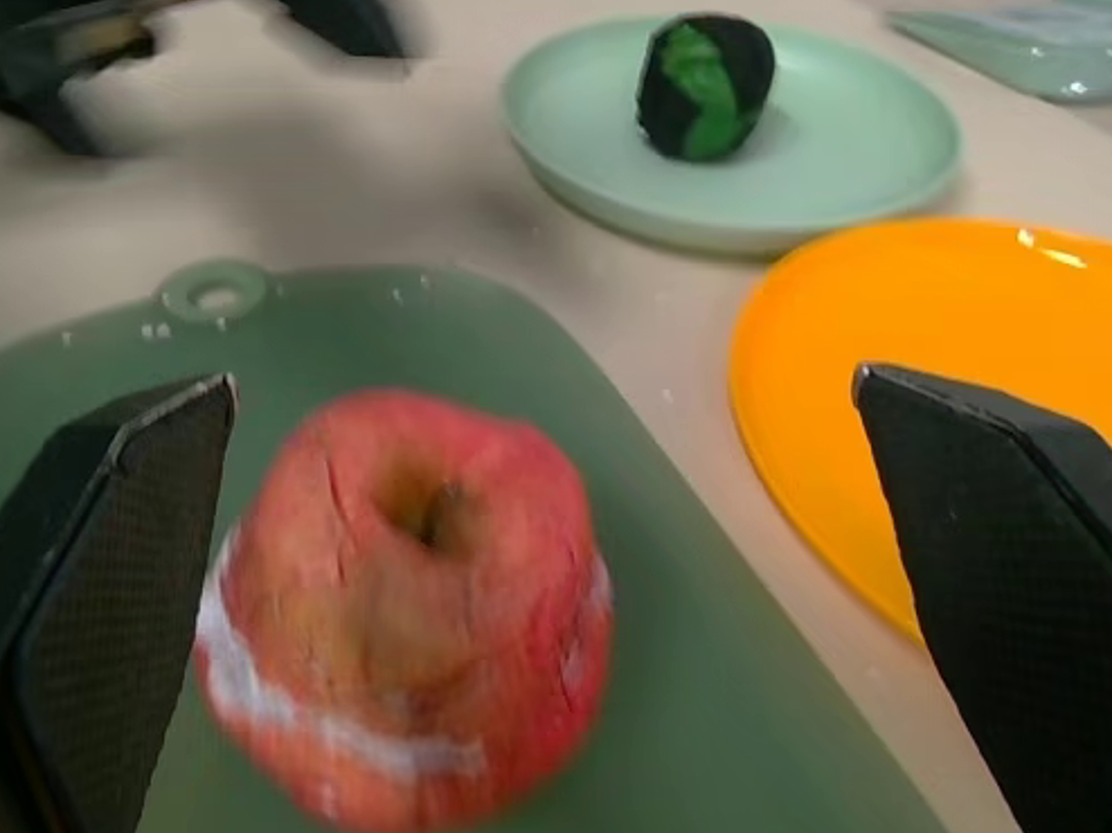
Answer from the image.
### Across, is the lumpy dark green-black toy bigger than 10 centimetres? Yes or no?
No.

